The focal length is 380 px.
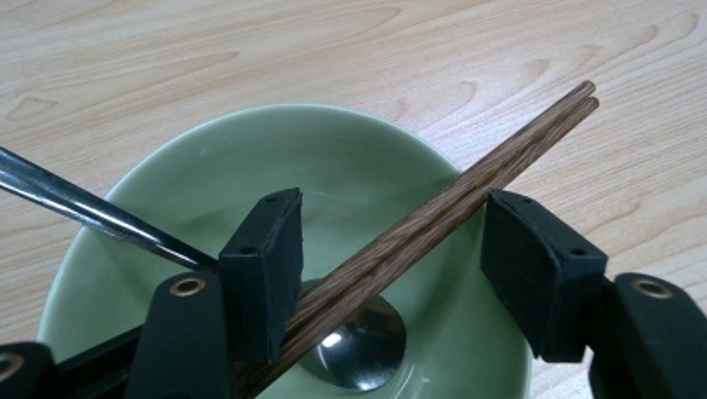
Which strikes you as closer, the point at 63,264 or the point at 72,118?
the point at 63,264

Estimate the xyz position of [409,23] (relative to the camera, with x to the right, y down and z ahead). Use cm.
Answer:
(3.3, -10.3, 21.9)

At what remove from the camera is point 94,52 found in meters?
0.197

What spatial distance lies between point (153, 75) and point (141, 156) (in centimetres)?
4.7

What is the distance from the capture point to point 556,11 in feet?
0.759

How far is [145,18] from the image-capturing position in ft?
0.678

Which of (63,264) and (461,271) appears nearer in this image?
(63,264)

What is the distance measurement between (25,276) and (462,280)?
177 mm

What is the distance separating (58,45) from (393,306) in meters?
0.215

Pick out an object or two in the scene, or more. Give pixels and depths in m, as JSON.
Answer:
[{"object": "spoon", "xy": [356, 347], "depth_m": 0.129}]

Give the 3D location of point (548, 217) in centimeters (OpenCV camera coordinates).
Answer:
(4.2, 0.4, 8.1)

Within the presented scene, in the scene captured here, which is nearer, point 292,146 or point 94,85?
point 292,146

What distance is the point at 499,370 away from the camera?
0.329 feet

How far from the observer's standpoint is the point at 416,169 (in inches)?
4.66

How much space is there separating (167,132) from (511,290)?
6.70 inches

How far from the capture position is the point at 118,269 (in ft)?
0.353

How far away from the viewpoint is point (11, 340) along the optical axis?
151mm

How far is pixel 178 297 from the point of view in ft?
0.208
